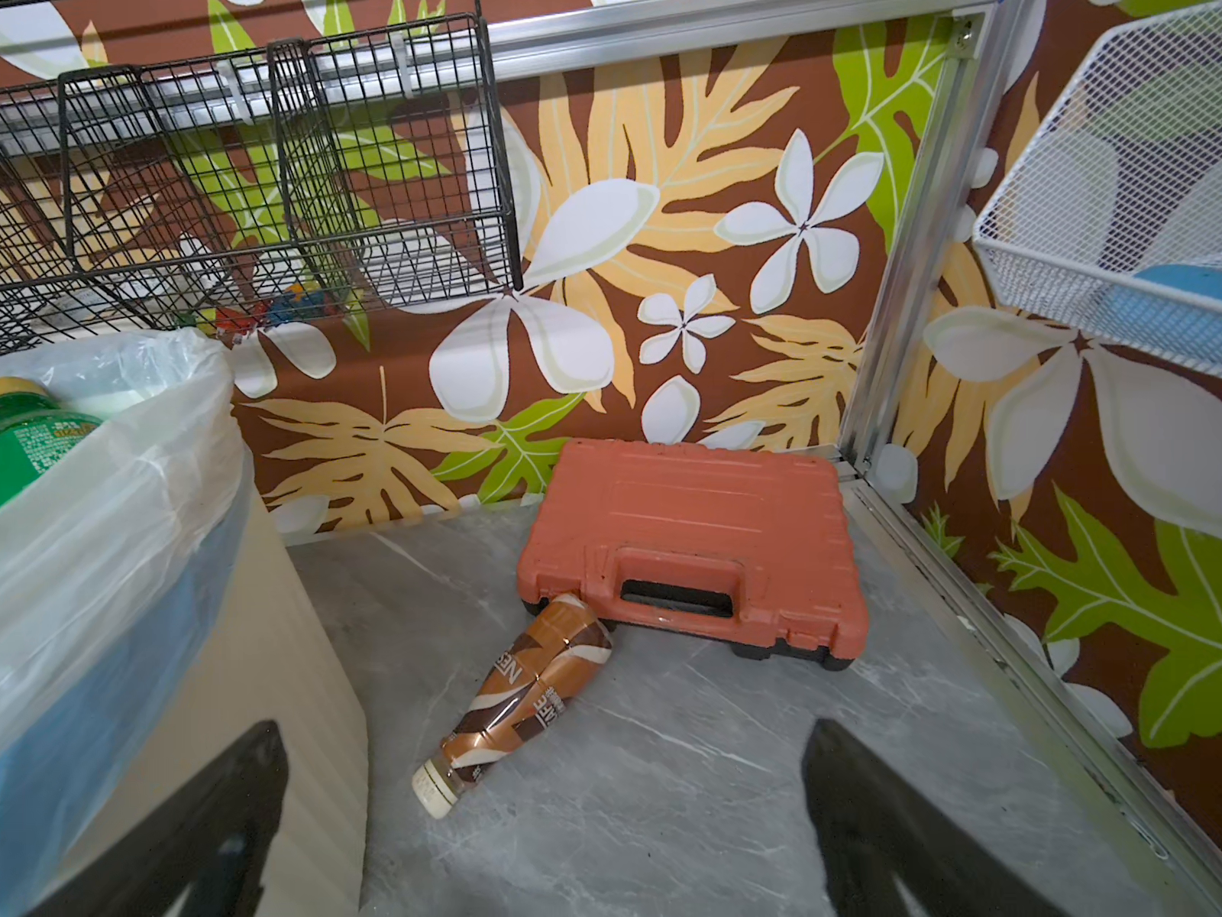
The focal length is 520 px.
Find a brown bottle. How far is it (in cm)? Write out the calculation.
Pixel: (557, 654)
Endpoints: (482, 686), (535, 735)
Size in pixels = sqrt((535 - 482)^2 + (735 - 686)^2) = 72 px
Physical size: about 4.8 cm
Distance from the camera = focal length * physical size / size in pixels = 520 * 4.8 / 72 = 34.7 cm
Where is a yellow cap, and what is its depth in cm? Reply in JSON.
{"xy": [2, 387], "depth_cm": 24.2}
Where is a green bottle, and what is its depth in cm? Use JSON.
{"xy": [28, 431], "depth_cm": 21.1}
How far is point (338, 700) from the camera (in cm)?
33.9
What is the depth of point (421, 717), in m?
0.406
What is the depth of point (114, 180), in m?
0.389
